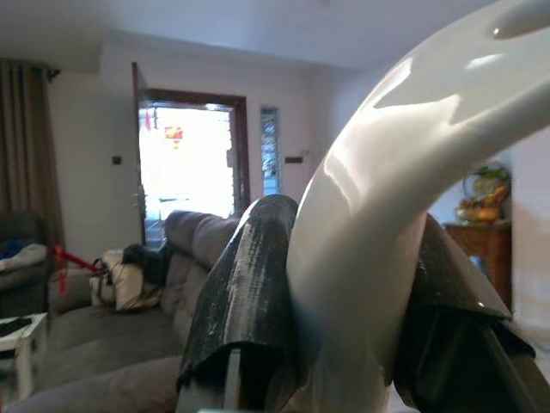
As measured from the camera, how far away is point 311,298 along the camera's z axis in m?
0.056

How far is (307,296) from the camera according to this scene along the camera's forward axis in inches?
2.23

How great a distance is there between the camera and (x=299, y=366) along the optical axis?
0.062 m

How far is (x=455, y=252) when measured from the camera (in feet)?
0.221

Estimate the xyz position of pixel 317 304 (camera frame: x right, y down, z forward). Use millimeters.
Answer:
(7, 17, 56)

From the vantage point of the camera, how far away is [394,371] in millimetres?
67

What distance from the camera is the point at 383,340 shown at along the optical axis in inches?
2.35

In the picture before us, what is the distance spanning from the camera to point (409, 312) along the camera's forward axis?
0.199 feet

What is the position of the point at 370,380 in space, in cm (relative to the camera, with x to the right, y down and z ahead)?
(1.8, 3.3, 6.4)

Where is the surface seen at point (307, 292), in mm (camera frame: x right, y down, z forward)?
(5, 15, 57)

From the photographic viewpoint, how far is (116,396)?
34.04 inches

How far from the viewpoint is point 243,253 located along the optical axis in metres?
0.063
